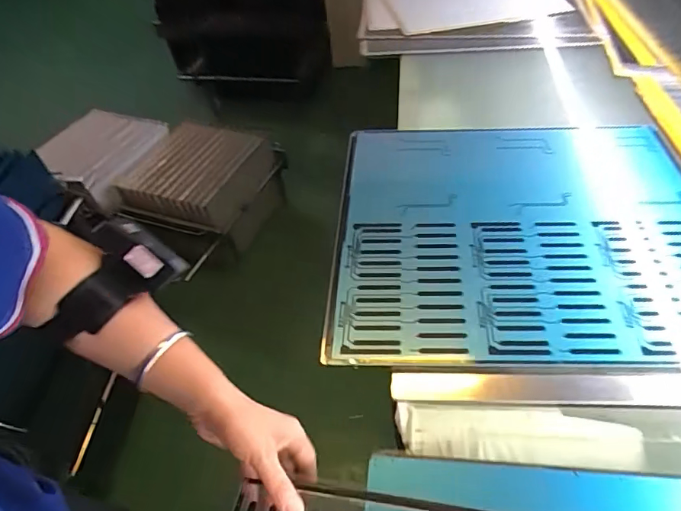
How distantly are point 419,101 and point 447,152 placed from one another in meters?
0.661

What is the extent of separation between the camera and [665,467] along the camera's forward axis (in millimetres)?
378

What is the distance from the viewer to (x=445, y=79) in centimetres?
118.0

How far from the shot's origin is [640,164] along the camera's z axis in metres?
0.651

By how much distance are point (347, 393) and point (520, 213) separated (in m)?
0.905

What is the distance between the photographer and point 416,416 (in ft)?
1.457

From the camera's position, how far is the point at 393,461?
0.417 metres

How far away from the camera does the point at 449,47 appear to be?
3.431ft

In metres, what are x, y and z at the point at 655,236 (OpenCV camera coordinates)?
(0.414, -0.026, 0.554)

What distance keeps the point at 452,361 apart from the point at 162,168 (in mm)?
1581

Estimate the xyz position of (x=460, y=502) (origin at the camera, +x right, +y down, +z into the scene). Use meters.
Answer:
(0.105, 0.216, 0.385)

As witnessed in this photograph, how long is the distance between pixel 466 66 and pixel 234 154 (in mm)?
925

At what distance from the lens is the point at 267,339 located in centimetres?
141.0

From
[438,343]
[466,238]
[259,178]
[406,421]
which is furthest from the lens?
[259,178]

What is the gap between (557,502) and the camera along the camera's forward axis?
37.1cm

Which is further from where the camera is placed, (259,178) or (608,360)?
(259,178)

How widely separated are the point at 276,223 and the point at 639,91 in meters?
1.246

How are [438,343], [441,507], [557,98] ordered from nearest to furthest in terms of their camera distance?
[441,507]
[438,343]
[557,98]

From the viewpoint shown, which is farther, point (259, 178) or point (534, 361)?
point (259, 178)

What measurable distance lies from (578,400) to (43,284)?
48.3cm

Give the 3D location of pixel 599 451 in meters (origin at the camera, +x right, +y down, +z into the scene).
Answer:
(0.240, 0.182, 0.395)

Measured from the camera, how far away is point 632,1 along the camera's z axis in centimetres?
106.0

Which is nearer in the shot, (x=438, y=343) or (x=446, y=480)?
(x=446, y=480)
